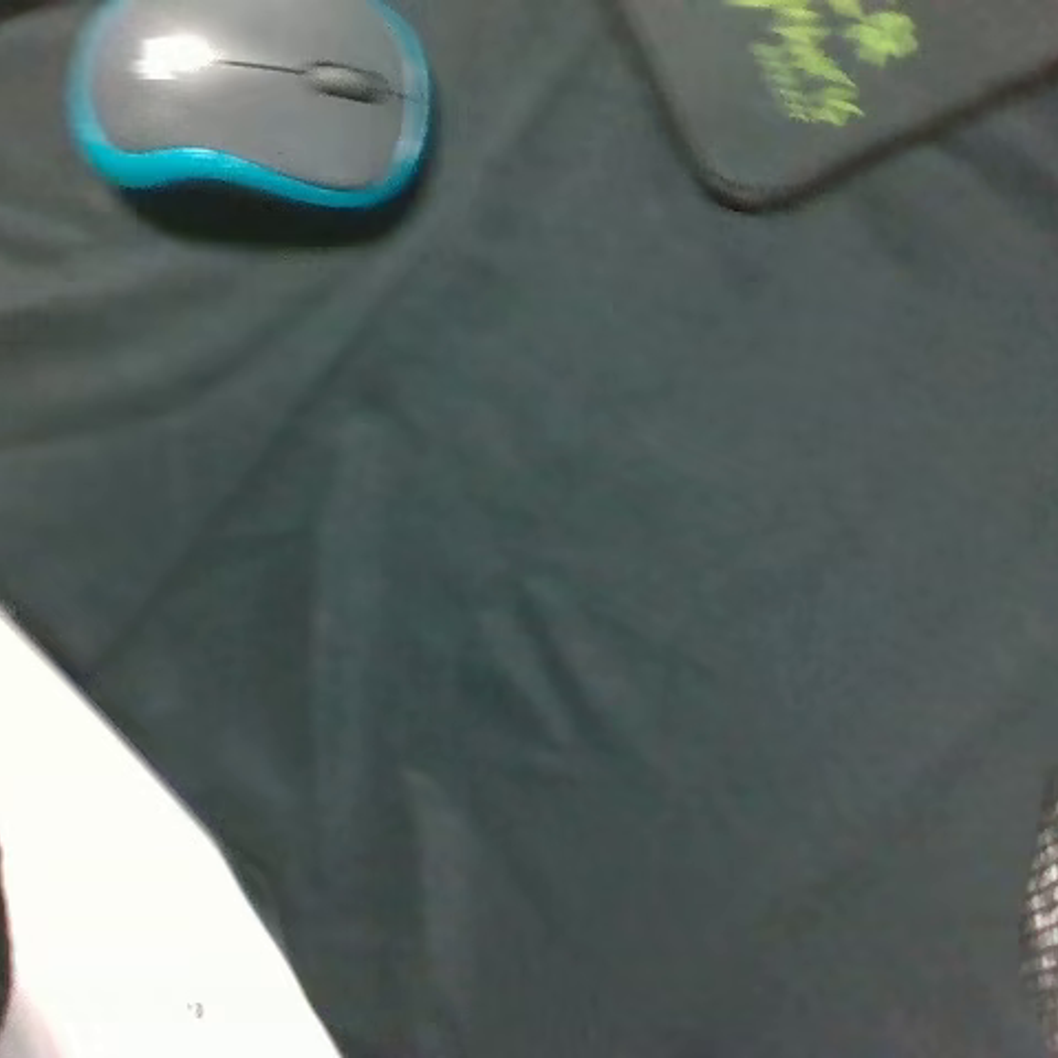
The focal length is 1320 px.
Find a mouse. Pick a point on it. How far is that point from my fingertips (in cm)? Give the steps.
Where the fingertips would meet: at (519, 877), depth ~ 12.0 cm
Mouse: at (292, 100), depth ~ 35.8 cm
Ahead = object depth - fingertip depth = 35.8 - 12.0 = 23.8 cm
Right of the fingertips ~ -5.2 cm
Down from the fingertips ~ -14.7 cm
Straight-line distance = sqrt(ahead**2 + right**2 + down**2) = sqrt(23.8**2 + (-5.2)**2 + (-14.7)**2) = 28.5 cm
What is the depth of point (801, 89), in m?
0.367
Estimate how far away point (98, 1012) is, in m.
0.369
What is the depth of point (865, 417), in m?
0.361
